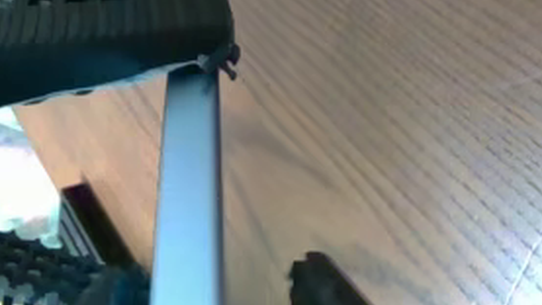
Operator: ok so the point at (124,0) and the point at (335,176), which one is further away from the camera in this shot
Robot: the point at (335,176)
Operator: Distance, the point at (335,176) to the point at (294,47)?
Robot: 0.057 m
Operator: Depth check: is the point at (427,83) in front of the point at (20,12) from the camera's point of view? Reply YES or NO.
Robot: NO
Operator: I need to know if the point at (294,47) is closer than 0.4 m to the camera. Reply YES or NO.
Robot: YES
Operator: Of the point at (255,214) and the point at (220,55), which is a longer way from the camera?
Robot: the point at (255,214)
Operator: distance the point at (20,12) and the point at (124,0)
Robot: 0.015 m
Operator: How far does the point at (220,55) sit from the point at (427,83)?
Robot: 0.148 m
